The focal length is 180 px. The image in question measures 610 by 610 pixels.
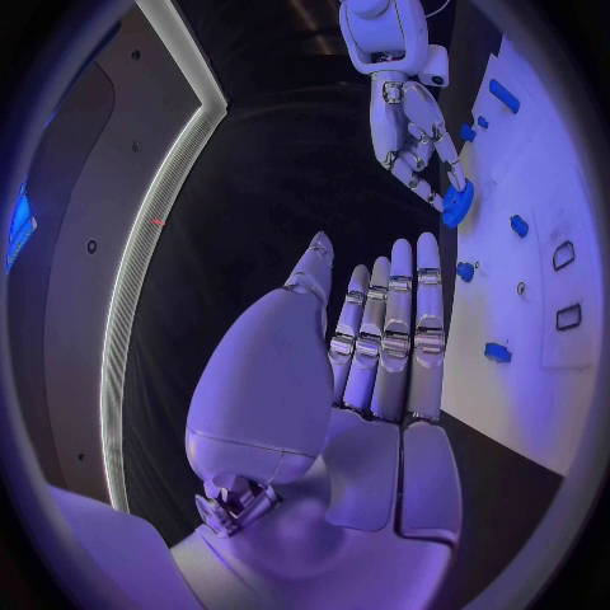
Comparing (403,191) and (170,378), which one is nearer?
(403,191)

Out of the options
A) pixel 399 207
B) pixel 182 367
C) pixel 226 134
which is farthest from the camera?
pixel 226 134

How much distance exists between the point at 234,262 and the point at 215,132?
1.059 meters

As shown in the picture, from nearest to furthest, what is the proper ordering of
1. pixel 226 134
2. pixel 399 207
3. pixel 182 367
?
pixel 399 207
pixel 182 367
pixel 226 134

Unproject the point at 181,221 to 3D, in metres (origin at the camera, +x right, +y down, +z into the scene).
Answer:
(-0.780, -0.411, 0.852)

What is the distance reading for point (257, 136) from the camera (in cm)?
80.2

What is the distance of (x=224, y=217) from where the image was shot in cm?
73.6

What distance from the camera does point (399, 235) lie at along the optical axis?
1.738 feet

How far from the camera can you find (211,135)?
3.213ft

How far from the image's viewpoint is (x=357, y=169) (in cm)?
60.4

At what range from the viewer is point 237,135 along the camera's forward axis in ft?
2.844

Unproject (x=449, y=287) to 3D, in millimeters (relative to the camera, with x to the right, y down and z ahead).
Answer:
(223, -22, 221)

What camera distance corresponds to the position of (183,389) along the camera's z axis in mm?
636

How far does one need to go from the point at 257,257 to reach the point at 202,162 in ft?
2.924

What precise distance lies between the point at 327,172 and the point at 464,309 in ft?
2.112

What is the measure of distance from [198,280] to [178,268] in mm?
211

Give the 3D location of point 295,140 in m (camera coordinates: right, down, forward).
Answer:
(-0.063, -0.656, 0.716)

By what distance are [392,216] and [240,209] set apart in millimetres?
636

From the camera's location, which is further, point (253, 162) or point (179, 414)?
point (253, 162)

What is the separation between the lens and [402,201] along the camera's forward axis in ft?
1.764

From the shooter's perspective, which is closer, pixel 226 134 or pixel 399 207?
pixel 399 207

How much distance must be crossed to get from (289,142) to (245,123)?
47.4 cm

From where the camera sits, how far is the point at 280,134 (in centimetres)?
75.5
